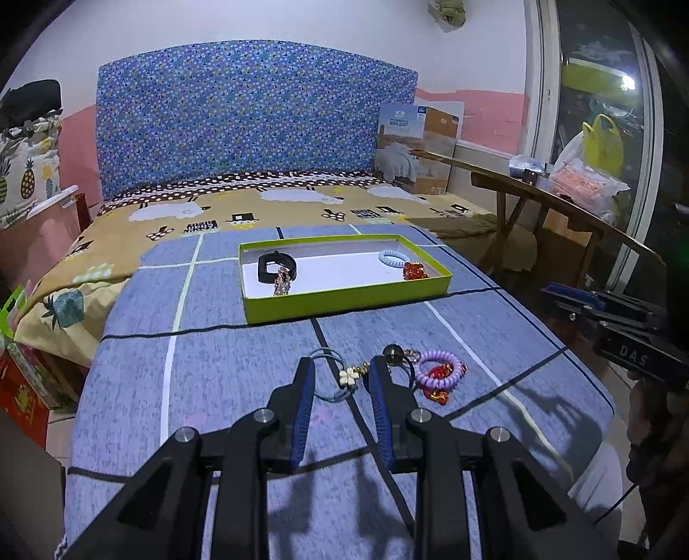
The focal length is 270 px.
Prompt: distance from camera to the wooden bench near [538, 194], in cm? Just the number.
Response: 41.1

Prompt: Say whether the green tray near [345, 297] sits closer to the lens than the cardboard box near [420, 143] does. (Y/N)
Response: Y

Prompt: Compare the depth of the point at [547, 210] and the point at [247, 409]; which is closer to the camera?
Response: point at [247, 409]

Prompt: Give me the direct distance from the green tray near [345, 297] to the wooden bench near [538, 194]. Give it in cm. Just the number.
Response: 47.9

Prompt: Pick the nearer of the point at [171, 173] and the point at [392, 115].
Response: point at [171, 173]

